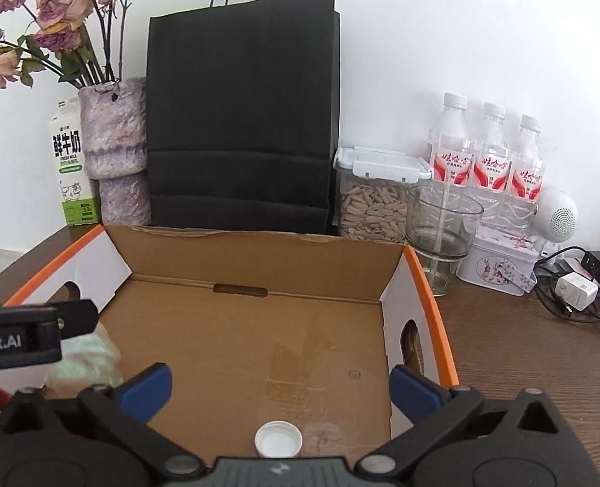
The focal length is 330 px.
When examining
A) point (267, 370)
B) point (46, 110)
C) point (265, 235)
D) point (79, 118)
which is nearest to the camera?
point (267, 370)

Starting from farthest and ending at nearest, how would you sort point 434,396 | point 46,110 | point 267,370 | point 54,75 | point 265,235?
point 46,110 > point 54,75 > point 265,235 > point 267,370 > point 434,396

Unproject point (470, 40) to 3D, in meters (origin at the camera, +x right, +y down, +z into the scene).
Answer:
(0.245, -0.302, 0.371)

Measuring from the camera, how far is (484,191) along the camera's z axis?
41.4 cm

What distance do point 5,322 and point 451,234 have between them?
1.173ft

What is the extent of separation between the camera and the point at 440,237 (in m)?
0.33

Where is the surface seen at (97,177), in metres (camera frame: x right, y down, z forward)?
(-0.301, -0.109, 0.432)

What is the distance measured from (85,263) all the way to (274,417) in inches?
9.48

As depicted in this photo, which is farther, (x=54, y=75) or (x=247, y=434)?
(x=54, y=75)

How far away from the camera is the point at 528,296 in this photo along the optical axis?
0.36 metres

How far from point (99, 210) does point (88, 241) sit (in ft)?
0.87

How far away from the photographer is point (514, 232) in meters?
0.39

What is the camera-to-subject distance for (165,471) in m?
0.05

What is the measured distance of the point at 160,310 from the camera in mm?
310

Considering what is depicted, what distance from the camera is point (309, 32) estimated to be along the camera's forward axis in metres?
0.32

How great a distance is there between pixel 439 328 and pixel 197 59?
0.40m

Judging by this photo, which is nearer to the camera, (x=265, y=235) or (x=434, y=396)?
(x=434, y=396)

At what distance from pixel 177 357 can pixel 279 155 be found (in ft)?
0.84

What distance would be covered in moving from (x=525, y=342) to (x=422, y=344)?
0.18 m

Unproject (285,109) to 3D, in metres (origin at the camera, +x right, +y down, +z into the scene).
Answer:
(-0.015, -0.156, 0.365)

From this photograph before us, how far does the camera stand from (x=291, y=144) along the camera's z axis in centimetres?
38.1

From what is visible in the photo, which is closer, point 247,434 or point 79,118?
point 247,434

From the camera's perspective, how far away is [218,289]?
1.131ft
